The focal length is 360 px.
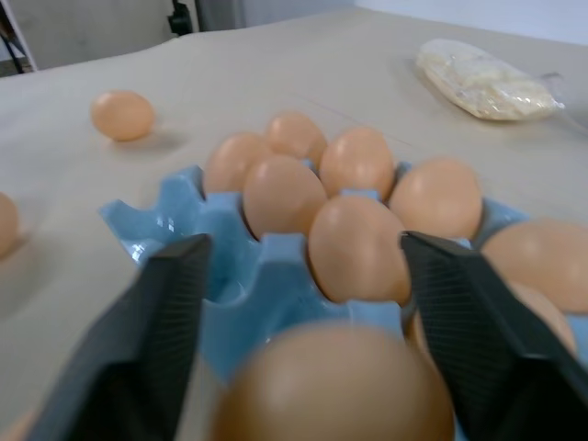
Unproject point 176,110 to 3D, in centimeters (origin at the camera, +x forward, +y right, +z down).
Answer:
(36.7, -11.4, -11.0)

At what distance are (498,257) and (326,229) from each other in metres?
0.069

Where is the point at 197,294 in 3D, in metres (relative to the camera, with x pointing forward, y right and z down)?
(0.087, -0.022, 0.018)

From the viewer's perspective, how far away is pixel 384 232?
0.481 feet

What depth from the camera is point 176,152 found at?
29.7cm

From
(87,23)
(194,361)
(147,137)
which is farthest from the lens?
(87,23)

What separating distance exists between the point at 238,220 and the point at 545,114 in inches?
11.68

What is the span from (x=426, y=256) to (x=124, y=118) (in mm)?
285

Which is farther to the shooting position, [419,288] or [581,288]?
[581,288]

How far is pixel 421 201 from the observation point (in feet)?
0.565

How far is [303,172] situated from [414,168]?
58mm

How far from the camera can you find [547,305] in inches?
4.75

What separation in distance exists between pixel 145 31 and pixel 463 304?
1038mm

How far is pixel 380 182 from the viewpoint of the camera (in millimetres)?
198

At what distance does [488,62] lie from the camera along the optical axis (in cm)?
33.9

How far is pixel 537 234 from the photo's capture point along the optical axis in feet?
0.476

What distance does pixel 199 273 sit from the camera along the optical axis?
3.57 inches

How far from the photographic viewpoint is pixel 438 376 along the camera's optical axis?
76 mm

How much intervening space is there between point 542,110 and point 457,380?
32.6 cm

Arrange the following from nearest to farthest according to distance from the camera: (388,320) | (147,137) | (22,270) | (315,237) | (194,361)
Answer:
(194,361) < (388,320) < (315,237) < (22,270) < (147,137)

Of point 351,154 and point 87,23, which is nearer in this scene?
point 351,154

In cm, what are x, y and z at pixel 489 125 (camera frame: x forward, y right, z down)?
(32.2, 17.9, -8.4)

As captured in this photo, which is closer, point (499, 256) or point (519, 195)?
point (499, 256)
